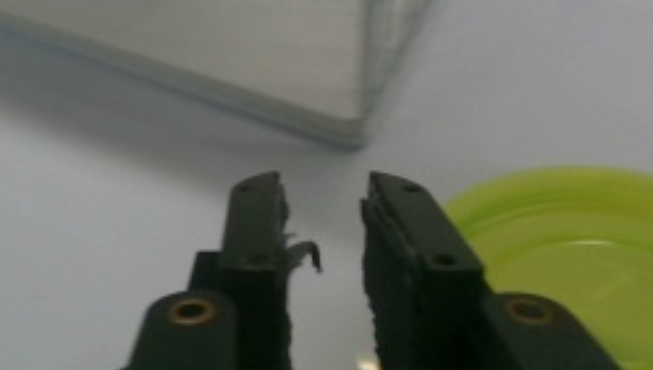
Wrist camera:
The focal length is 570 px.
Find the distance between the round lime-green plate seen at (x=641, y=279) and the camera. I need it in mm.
201 millimeters.

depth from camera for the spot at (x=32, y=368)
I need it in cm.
18.6 centimeters.

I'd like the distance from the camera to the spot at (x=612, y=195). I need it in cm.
21.4 centimeters.

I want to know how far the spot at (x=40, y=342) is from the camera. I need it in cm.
19.1 centimeters.

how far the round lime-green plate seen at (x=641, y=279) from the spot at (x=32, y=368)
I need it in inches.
8.2 inches.

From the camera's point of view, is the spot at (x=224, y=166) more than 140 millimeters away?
Yes.

